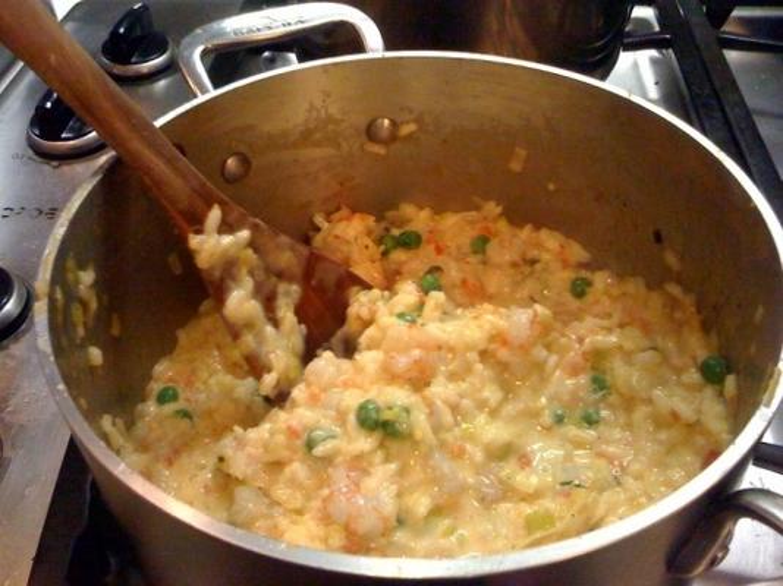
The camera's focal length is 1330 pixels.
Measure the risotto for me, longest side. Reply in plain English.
I make the risotto about 24.1 cm.
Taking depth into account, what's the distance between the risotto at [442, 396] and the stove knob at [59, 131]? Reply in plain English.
Approximately 23.0 cm.
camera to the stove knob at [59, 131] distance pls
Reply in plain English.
Approximately 60.6 cm.
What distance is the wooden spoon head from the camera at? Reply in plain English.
54.8 cm.
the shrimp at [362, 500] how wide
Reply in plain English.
I'd estimate 2.6 cm.
